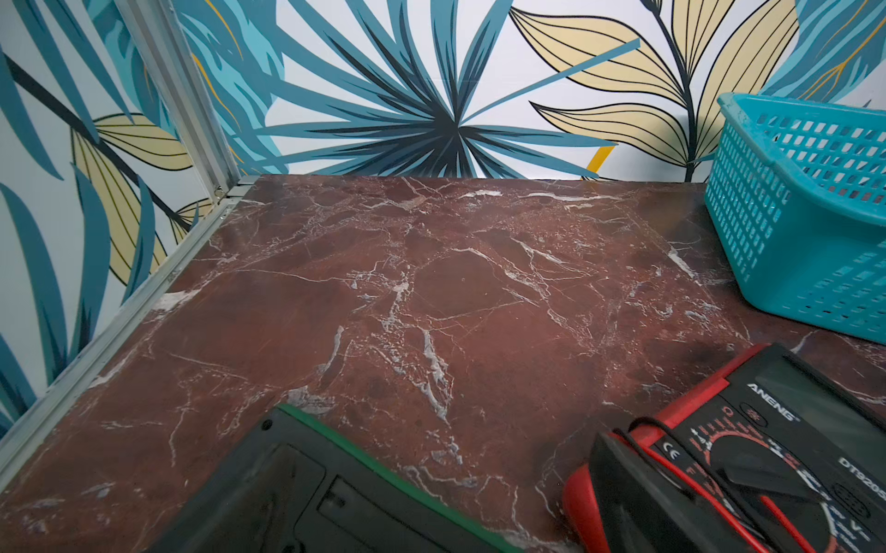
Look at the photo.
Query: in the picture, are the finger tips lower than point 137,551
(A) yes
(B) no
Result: B
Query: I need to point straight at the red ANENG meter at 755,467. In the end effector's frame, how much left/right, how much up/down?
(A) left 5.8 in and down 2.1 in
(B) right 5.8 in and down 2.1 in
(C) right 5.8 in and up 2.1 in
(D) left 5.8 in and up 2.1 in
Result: B
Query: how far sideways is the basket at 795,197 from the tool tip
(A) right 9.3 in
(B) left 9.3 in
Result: A
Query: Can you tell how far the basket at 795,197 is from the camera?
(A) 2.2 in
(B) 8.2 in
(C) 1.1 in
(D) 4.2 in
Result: B
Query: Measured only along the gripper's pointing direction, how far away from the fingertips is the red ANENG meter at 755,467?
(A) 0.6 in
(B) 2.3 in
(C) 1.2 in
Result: C
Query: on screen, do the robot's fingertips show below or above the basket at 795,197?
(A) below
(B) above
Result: A
